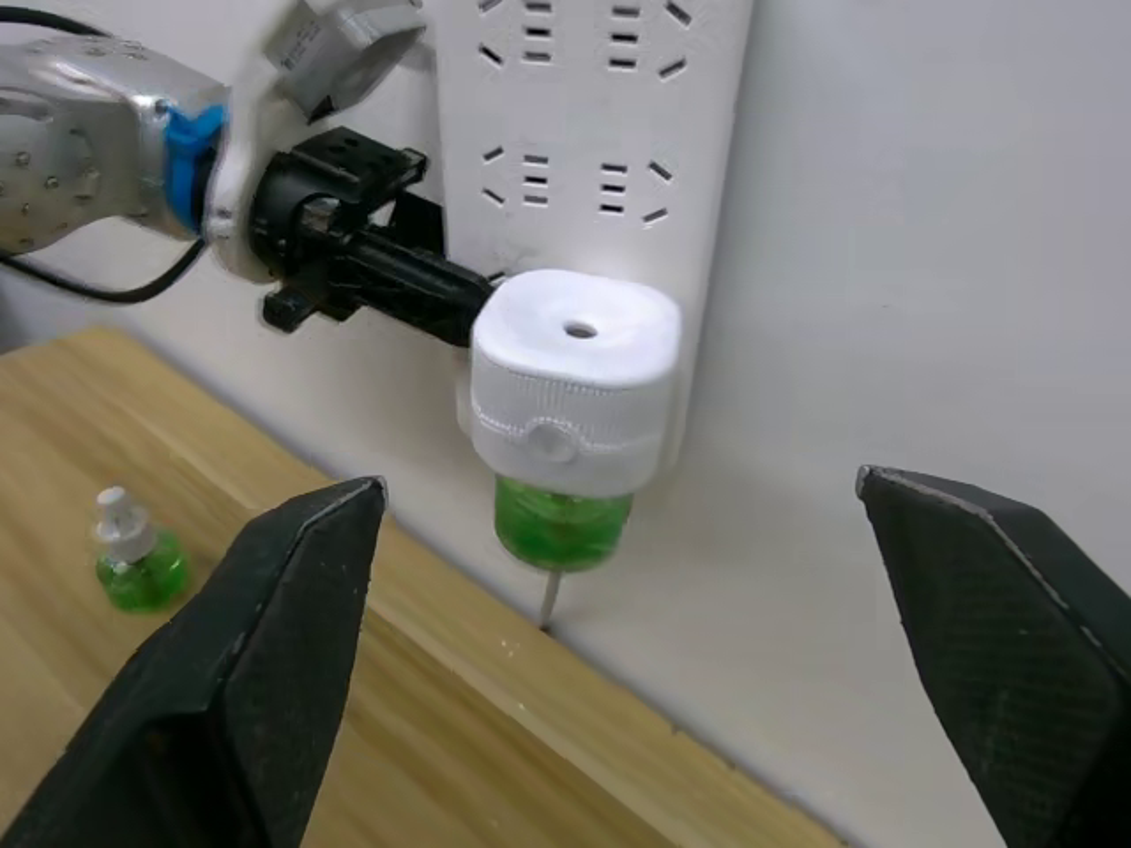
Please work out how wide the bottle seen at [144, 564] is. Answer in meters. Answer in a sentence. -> Side to side, the width of the bottle seen at [144, 564] is about 0.041 meters.
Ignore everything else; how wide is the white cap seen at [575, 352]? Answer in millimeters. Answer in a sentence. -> Width-wise, the white cap seen at [575, 352] comes in at 55 millimeters.
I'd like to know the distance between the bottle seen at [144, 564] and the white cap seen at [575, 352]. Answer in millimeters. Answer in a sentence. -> From the bottle seen at [144, 564] to the white cap seen at [575, 352] it is 326 millimeters.
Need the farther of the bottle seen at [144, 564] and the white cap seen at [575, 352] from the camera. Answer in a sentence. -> Of the bottle seen at [144, 564] and the white cap seen at [575, 352], the one sitting further away is the bottle.
